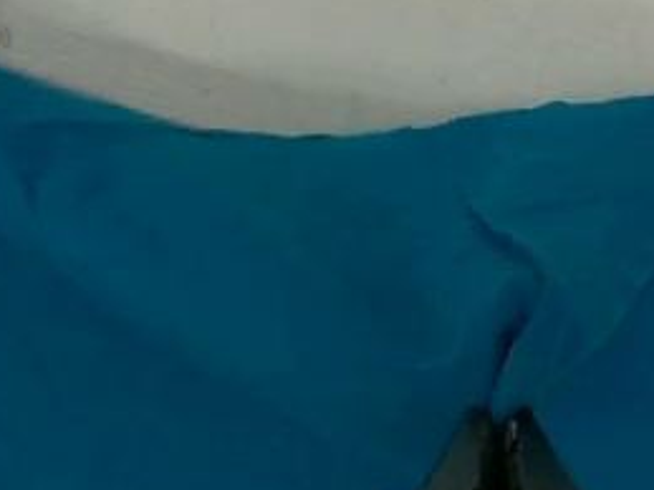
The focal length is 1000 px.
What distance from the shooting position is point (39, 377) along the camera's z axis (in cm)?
31.9

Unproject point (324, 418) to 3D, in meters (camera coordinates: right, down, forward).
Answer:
(0.000, 0.048, 0.281)

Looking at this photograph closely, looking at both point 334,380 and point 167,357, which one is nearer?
point 334,380

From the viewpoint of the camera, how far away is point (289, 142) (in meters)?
0.28

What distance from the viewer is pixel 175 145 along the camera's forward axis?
28.8 centimetres

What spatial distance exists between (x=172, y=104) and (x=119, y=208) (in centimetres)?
4.5

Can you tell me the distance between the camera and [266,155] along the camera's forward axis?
0.912 ft

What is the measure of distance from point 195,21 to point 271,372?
0.11m

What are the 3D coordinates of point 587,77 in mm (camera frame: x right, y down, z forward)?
(79, -51, 297)

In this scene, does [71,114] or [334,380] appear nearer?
[334,380]

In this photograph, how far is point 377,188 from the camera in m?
0.26

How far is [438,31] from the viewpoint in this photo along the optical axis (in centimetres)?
30.4

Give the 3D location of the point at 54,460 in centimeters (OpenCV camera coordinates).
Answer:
(-8.2, 6.6, 32.1)

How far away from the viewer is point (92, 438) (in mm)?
317

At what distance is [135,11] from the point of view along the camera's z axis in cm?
31.9

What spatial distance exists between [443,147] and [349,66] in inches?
2.53

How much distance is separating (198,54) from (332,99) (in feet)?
0.14

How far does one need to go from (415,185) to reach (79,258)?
0.10 metres

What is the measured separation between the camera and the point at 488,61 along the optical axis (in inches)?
11.88

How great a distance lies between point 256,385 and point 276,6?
11.4cm

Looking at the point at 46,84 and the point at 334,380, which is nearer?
the point at 334,380
